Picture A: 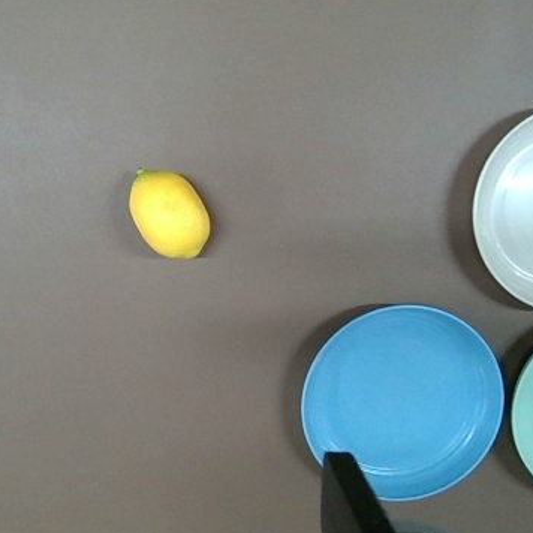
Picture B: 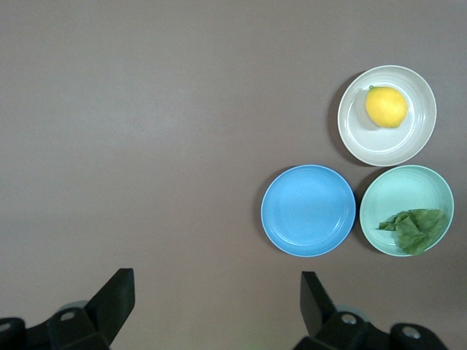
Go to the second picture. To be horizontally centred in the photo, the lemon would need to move left.
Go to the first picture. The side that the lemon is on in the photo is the left.
